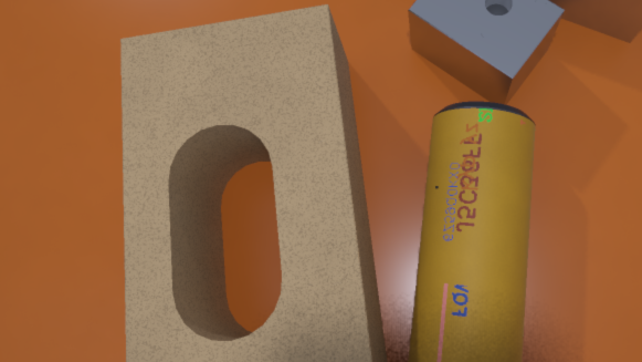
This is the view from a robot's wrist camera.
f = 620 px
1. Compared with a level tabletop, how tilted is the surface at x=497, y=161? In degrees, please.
15°.
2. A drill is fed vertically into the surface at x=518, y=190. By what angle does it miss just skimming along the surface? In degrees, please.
46°.
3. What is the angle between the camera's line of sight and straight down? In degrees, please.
16°.
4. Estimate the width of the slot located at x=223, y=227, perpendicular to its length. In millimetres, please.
49 millimetres.
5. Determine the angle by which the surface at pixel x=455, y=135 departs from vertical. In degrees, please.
58°.
